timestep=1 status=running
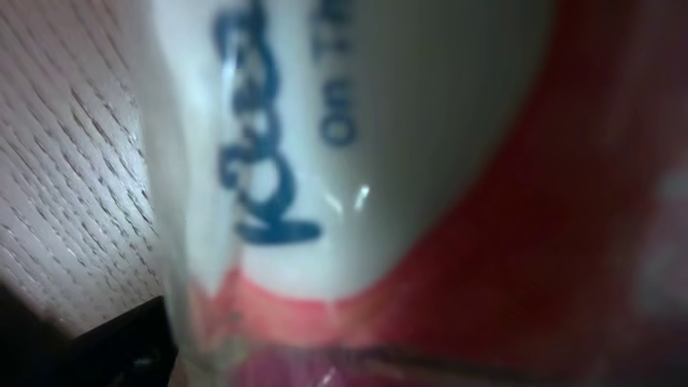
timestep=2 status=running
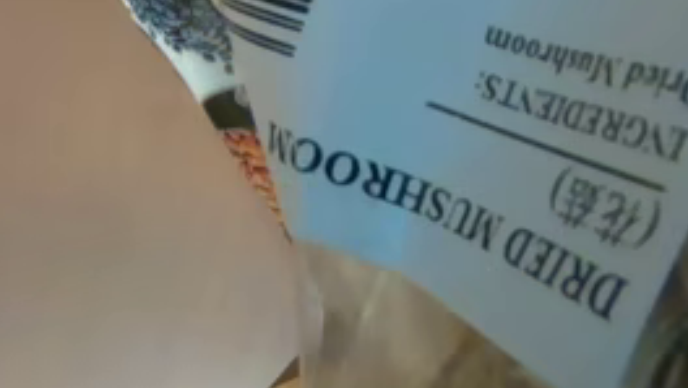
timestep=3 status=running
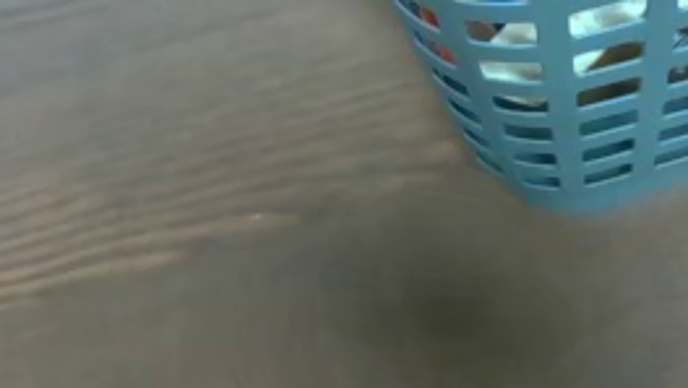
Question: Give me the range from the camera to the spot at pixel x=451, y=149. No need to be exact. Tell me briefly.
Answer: It's roughly 0.44 m from the lens.

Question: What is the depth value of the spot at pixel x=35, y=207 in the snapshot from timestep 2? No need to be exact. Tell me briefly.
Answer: 0.35 m or so.

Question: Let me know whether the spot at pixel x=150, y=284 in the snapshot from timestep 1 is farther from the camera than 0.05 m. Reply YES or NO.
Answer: YES.

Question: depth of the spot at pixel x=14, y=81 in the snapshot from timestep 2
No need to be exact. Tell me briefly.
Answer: Depth: 0.36 m.

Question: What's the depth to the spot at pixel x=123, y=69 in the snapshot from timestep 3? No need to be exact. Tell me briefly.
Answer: Its depth is about 0.53 m.

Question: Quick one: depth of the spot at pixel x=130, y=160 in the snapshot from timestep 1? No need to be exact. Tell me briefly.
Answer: Approximately 0.09 m.

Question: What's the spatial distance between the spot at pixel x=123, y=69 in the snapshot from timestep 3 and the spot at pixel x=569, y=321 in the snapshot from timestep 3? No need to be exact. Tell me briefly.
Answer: Around 0.30 m.

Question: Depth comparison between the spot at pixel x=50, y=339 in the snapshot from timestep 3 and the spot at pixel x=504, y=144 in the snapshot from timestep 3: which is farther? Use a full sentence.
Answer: The spot at pixel x=50, y=339 in the snapshot from timestep 3 is deeper.

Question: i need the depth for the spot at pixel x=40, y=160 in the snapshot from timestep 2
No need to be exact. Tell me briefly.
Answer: Its depth is about 0.36 m.

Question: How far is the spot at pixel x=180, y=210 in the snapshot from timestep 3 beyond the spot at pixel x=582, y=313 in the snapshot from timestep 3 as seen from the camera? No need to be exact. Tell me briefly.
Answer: Depth difference is 0.09 m.

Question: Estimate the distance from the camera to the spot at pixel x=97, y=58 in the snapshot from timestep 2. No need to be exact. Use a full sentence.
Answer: The spot at pixel x=97, y=58 in the snapshot from timestep 2 sits about 0.36 m away.

